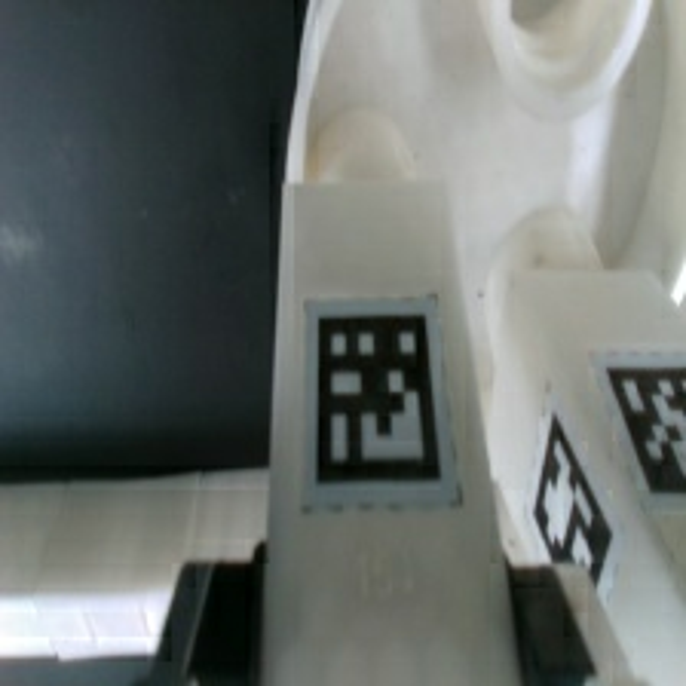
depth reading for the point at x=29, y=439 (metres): 0.19
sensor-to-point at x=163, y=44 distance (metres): 0.13
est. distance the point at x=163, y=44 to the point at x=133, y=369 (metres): 0.07
